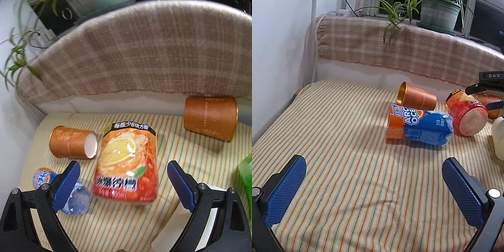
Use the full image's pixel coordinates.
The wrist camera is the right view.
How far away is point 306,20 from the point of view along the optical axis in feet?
1.202

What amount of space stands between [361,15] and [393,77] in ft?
1.074

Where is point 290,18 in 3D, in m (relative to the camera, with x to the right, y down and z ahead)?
(-0.216, -0.260, 0.301)

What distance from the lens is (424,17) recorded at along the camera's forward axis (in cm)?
43.6

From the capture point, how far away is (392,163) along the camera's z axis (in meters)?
0.265

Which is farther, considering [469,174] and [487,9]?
[487,9]

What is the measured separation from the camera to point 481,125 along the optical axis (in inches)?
12.75

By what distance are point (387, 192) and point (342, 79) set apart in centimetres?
38.2

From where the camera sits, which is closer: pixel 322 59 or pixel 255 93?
pixel 255 93

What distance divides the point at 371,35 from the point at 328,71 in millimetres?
184

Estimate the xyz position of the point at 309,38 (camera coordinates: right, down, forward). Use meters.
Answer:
(-0.204, -0.254, 0.407)

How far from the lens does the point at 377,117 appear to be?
359 millimetres

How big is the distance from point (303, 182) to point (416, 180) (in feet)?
0.553

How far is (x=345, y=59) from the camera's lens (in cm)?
45.2

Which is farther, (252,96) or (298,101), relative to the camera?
(298,101)

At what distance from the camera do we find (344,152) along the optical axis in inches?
10.58

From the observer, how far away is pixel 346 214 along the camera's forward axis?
0.185 m
